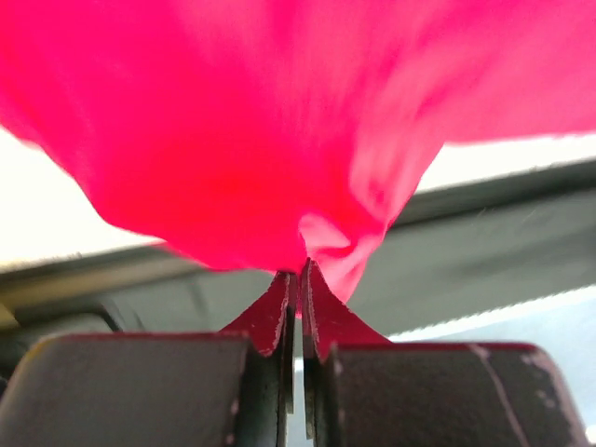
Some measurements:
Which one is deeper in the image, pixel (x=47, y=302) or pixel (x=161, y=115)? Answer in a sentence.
Of the two, pixel (x=161, y=115) and pixel (x=47, y=302), the farther is pixel (x=47, y=302).
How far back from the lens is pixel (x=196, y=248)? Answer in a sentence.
The image puts pixel (x=196, y=248) at a depth of 0.221 meters.
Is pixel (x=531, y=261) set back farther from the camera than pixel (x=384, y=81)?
Yes
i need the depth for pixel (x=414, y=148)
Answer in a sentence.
The distance from the camera to pixel (x=414, y=148) is 0.213 meters.
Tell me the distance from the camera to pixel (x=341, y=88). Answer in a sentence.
The camera's distance to pixel (x=341, y=88) comes out to 0.187 meters.
